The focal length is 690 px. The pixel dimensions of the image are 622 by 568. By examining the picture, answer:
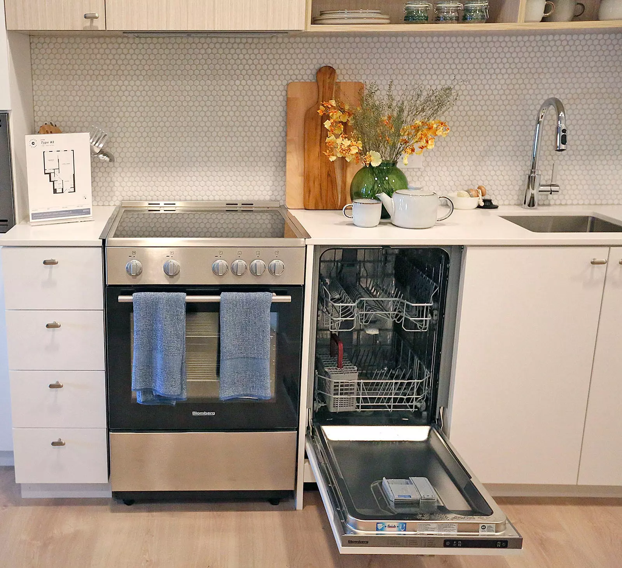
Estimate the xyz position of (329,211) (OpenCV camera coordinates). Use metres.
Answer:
(0.07, -0.28, 2.68)

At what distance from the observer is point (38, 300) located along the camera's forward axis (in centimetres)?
219

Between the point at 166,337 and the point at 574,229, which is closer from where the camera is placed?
the point at 166,337

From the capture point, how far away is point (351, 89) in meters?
2.64

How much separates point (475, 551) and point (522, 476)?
0.76 metres

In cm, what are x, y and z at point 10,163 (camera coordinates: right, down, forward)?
(-102, -41, 234)

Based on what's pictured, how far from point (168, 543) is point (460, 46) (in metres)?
2.07

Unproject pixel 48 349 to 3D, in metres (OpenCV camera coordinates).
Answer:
(-0.85, 0.21, 2.23)

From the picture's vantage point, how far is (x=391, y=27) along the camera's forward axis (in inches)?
93.0

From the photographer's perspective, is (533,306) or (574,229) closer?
(533,306)

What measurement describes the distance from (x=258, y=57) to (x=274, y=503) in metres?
1.65

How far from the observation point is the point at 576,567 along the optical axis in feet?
7.02

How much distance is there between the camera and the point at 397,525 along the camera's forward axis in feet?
5.72

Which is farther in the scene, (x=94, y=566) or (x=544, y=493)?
(x=544, y=493)

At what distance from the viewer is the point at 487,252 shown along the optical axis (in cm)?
223

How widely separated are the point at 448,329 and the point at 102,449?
124 centimetres

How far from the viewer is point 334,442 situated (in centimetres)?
225

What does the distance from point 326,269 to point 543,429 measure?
0.94 m

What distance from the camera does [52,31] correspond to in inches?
89.3

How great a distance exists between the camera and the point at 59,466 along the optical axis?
2.34 m

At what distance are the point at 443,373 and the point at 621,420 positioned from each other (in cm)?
65
